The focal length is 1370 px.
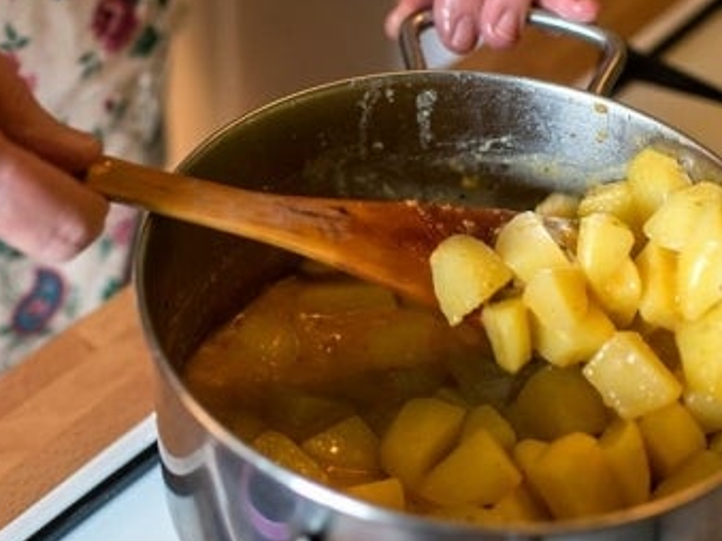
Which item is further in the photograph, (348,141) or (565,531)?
(348,141)

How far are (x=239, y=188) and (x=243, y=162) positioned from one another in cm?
2

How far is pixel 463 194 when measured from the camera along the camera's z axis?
674 millimetres

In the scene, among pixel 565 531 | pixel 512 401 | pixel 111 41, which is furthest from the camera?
pixel 111 41

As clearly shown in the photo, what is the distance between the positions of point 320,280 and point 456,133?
0.10 m

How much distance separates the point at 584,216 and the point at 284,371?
151 mm

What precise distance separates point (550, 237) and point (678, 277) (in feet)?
0.18

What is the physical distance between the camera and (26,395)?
0.68m

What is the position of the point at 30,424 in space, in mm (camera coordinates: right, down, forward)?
(-160, 75, 661)

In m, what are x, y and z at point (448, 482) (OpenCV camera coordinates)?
(0.03, 0.08, 0.54)

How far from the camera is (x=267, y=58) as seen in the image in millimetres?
1547

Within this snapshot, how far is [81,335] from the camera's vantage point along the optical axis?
71 cm

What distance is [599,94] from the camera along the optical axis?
610 mm

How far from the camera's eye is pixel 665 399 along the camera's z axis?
21.9 inches

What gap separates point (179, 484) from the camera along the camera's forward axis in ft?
1.68

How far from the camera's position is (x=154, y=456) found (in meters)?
0.64

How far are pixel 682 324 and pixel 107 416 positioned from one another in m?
0.28

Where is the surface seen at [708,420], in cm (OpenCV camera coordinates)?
(14, 6, 56)

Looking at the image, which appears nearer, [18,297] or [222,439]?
[222,439]

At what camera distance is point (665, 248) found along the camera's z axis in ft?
1.88

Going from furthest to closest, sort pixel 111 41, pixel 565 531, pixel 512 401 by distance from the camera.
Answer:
pixel 111 41 → pixel 512 401 → pixel 565 531

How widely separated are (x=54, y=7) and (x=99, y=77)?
71 mm

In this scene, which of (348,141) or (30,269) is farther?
(30,269)
